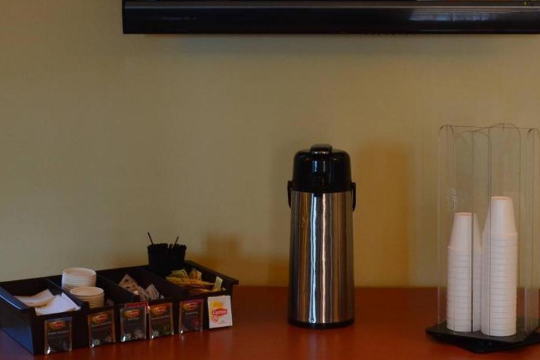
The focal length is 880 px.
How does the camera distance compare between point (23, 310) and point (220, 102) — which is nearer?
point (23, 310)

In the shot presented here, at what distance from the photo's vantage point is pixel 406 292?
224 cm

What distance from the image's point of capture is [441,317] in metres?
1.98

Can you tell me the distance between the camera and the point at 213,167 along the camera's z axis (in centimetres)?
229

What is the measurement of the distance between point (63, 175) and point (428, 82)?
978 millimetres

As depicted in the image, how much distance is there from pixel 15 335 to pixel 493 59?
4.26 feet

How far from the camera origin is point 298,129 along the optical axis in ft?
7.42

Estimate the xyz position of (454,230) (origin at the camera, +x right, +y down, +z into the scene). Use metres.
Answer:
(0.40, 0.11, 1.89)

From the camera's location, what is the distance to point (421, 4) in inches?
80.7

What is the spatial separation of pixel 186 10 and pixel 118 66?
0.29m

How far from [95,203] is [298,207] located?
24.9 inches

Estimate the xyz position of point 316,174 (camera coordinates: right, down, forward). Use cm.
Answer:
(10, -1, 194)

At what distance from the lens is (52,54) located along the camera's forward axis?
2286mm

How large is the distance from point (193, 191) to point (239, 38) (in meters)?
0.41

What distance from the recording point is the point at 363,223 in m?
2.28

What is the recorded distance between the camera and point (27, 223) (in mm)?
2349

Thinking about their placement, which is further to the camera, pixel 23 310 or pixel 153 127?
pixel 153 127

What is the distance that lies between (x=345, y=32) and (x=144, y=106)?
562 mm

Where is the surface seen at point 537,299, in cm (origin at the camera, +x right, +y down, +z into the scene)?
(59, 26, 194)

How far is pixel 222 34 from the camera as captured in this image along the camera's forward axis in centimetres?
218
